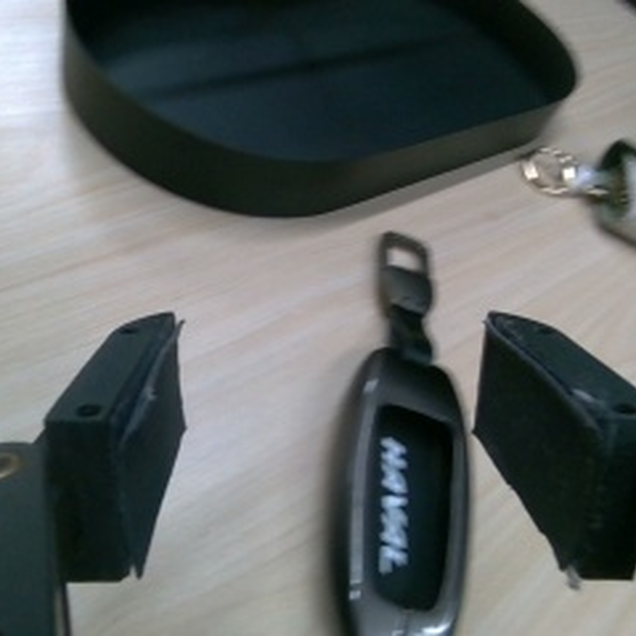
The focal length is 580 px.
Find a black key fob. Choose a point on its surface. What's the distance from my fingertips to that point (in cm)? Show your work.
Where the fingertips would meet: pixel (324, 356), depth ~ 11.4 cm
Black key fob: pixel (401, 496), depth ~ 15.8 cm
Forward = object depth - fingertip depth = 15.8 - 11.4 = 4.4 cm
Right of the fingertips ~ 2.5 cm
Down from the fingertips ~ 4.1 cm
Straight-line distance = sqrt(forward**2 + right**2 + down**2) = sqrt(4.4**2 + 2.5**2 + 4.1**2) = 6.5 cm
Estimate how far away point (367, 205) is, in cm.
24.5
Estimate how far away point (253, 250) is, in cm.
21.0
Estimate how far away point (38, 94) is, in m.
0.222
